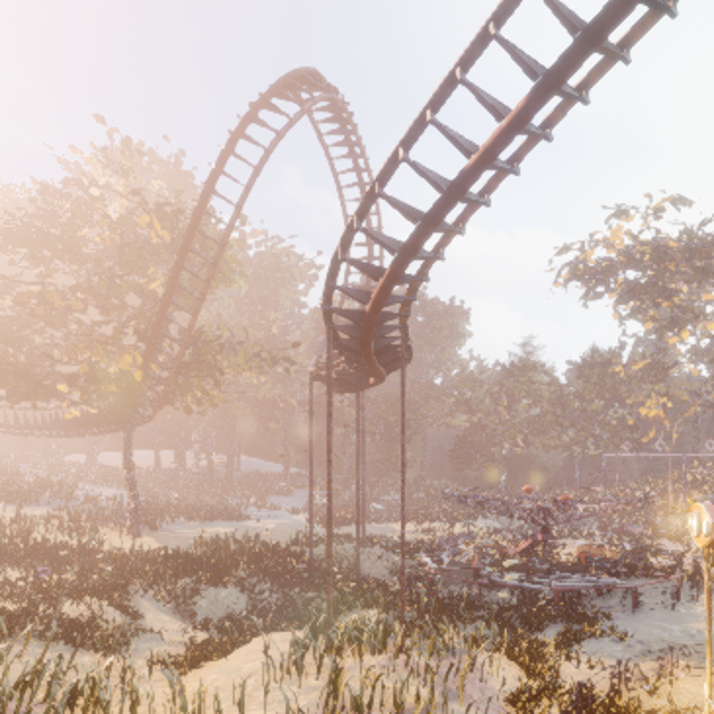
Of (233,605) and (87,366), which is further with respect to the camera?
(87,366)

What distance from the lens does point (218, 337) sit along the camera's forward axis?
3298 cm

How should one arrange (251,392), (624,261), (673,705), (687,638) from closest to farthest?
(673,705)
(687,638)
(624,261)
(251,392)

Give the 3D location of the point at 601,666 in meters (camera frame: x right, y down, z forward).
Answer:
(6.85, 8.66, 15.83)

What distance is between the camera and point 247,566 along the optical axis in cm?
2625

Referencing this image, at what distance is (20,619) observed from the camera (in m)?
17.2

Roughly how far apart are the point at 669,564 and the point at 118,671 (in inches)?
921

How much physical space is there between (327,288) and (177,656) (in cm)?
1182

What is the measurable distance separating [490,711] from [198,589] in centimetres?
1298

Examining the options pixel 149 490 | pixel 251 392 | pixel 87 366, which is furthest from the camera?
pixel 251 392

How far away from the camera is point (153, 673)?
54.0 feet

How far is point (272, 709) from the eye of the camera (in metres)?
12.3

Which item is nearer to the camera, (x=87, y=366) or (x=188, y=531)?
(x=87, y=366)

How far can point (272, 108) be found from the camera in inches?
1135

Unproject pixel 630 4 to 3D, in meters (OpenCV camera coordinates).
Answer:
(4.11, -5.09, 9.88)

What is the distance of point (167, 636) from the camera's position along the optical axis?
755 inches

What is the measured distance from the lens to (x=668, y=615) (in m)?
21.1

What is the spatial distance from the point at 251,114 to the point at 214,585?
19.2 meters

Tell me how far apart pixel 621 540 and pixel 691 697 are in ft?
93.4

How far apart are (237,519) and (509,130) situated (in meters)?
41.5

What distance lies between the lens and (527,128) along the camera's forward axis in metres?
12.2

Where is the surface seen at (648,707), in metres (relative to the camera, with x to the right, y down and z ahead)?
(6.86, 8.24, 13.06)

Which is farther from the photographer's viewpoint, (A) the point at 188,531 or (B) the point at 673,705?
(A) the point at 188,531
